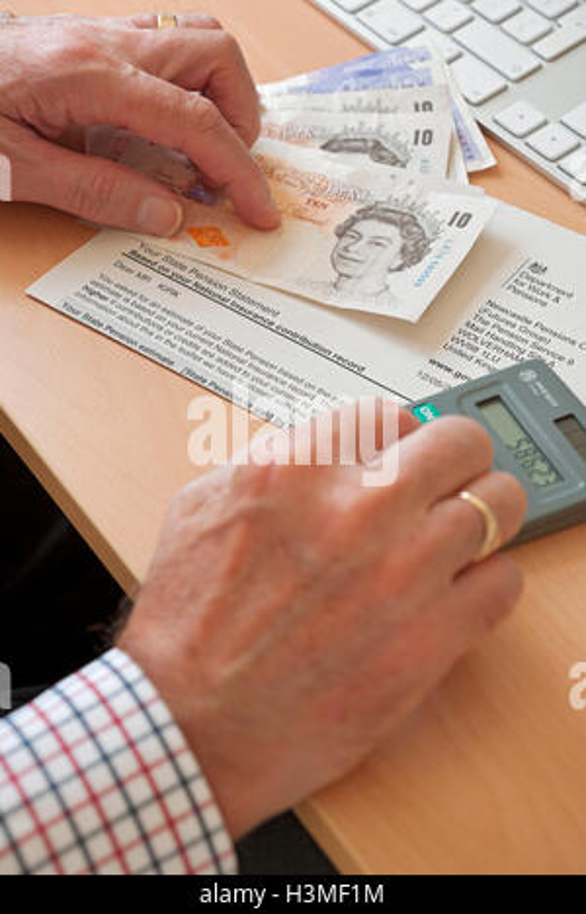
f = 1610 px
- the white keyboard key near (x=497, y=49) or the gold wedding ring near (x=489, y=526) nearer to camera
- The gold wedding ring.
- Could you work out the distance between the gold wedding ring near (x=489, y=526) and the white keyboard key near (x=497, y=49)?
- 23.7 cm.
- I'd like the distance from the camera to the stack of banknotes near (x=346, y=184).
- 58.0 cm.
